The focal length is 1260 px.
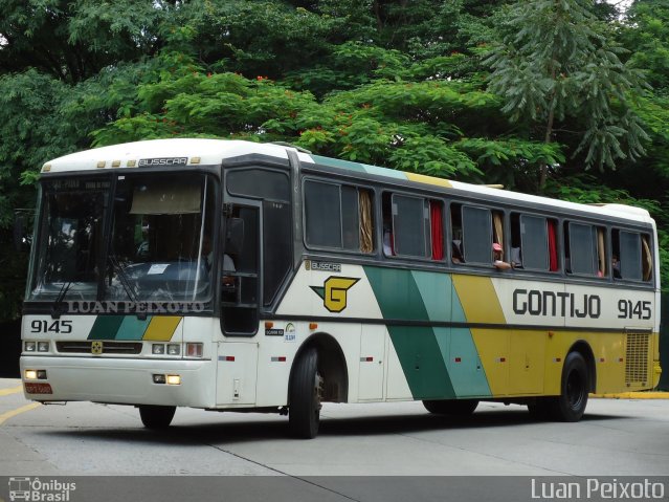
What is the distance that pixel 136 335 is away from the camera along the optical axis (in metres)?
12.8

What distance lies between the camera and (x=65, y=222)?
13618 mm

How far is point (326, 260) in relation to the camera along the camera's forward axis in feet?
47.1

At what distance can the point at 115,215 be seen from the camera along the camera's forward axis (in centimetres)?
1327

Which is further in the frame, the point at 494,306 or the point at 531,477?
the point at 494,306

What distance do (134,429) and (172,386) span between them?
253 centimetres

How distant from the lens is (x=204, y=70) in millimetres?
31361

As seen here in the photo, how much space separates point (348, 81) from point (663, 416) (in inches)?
564

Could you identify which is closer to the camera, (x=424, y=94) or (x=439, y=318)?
(x=439, y=318)

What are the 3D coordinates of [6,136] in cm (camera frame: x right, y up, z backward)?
(-817, 284, -3152)

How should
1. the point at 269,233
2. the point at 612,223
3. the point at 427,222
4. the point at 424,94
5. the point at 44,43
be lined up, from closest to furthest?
the point at 269,233, the point at 427,222, the point at 612,223, the point at 424,94, the point at 44,43

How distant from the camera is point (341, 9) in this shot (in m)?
35.1

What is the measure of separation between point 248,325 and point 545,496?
4.20 m

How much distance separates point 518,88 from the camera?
89.0ft

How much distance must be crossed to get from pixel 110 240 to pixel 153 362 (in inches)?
56.8

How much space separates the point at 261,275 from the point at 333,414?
6.45 m

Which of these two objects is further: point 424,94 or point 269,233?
point 424,94

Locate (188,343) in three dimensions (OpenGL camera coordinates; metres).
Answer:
(-1.45, -0.92, -12.61)

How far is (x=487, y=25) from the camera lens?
33.6 meters

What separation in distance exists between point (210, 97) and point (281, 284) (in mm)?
15093

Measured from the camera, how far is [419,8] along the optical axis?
35155 millimetres

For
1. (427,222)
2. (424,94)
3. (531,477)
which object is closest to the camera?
(531,477)

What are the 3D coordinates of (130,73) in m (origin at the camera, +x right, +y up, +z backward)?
(-5.00, 4.33, -30.97)
